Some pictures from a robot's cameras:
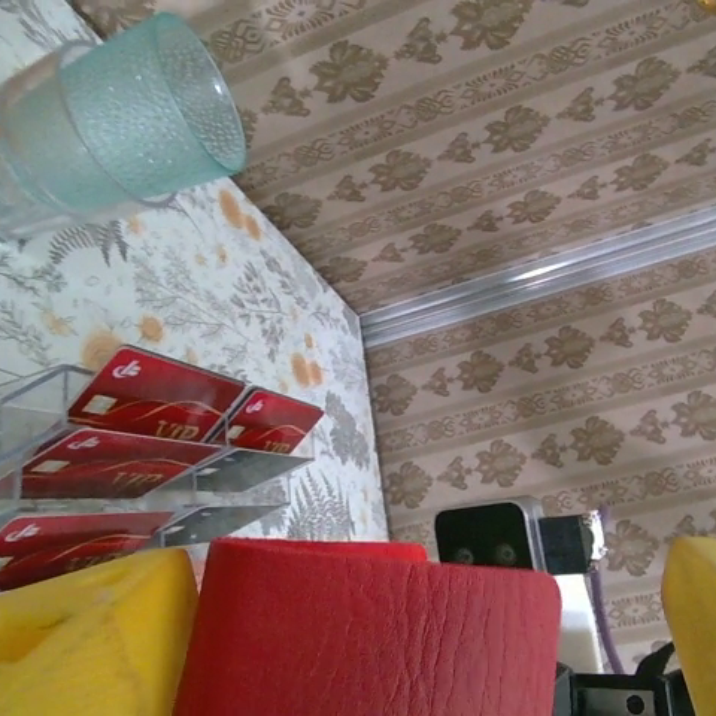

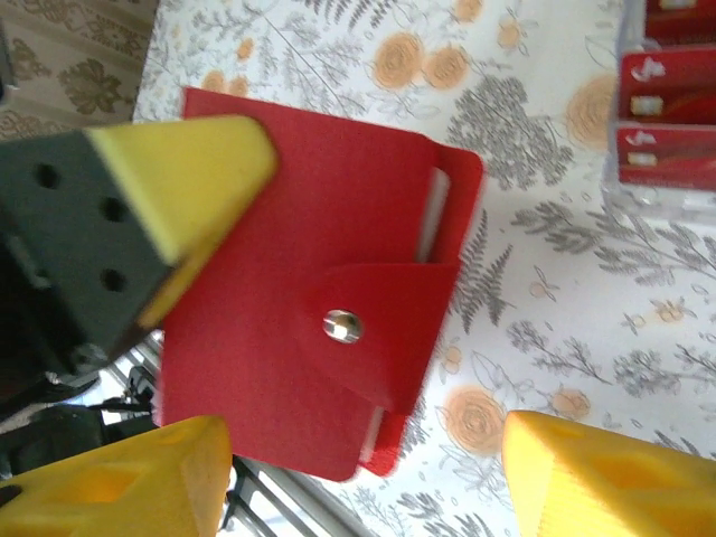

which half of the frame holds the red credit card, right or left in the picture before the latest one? left
